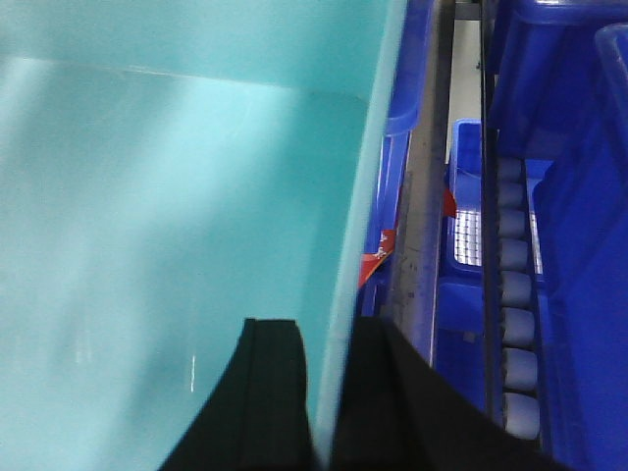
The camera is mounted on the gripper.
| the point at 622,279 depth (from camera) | 0.30 meters |
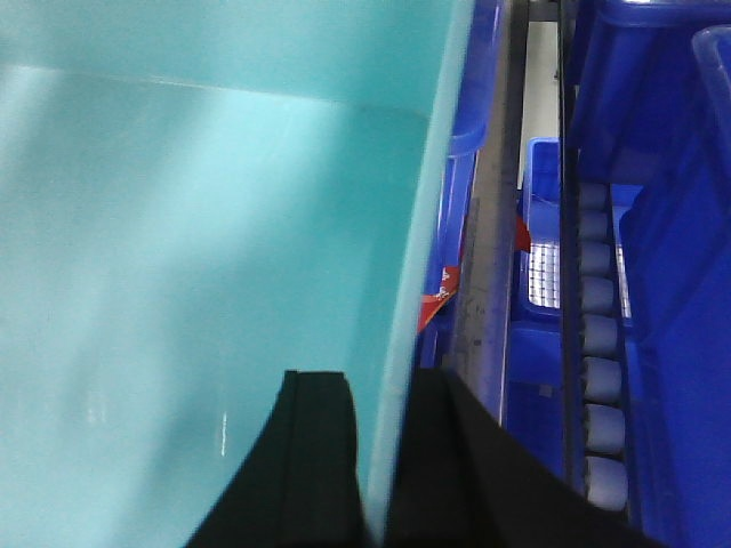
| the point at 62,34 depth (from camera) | 0.22 meters |
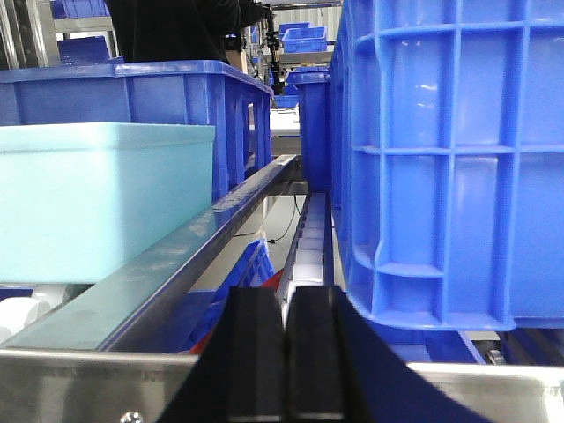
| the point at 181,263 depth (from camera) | 0.27 meters |
